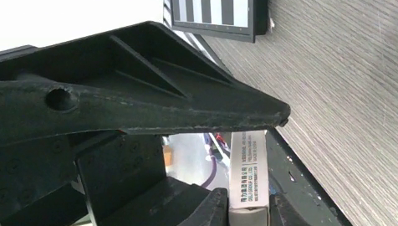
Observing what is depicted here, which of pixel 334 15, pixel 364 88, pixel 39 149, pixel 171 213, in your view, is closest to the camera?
pixel 39 149

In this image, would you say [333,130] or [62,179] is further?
[333,130]

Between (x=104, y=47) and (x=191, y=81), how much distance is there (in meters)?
0.038

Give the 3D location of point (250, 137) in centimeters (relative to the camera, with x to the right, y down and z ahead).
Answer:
(2.3, 1.1, 15.8)

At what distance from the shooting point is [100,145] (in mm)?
178

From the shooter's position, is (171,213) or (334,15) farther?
(334,15)

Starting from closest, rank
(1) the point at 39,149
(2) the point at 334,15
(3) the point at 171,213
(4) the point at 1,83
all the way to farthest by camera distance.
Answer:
(4) the point at 1,83 → (1) the point at 39,149 → (3) the point at 171,213 → (2) the point at 334,15

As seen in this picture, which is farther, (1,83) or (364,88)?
(364,88)

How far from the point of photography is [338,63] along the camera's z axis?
11.38 inches

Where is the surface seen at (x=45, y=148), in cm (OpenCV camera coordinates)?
(-6.1, 1.5, 15.7)

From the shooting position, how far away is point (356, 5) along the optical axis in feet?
0.864

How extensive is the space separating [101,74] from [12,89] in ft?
0.136

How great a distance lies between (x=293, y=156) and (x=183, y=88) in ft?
0.841

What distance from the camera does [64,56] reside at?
0.485 ft

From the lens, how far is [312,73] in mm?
324

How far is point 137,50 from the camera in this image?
17.2 centimetres

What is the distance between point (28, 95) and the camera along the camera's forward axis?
0.408 ft

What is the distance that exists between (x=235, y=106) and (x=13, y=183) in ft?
0.301

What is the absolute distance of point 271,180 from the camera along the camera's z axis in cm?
42.2

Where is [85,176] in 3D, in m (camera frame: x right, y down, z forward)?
(-0.052, 0.030, 0.174)

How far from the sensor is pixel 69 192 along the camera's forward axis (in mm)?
186

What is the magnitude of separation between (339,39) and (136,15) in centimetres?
53.6

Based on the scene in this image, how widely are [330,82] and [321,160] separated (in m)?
0.074
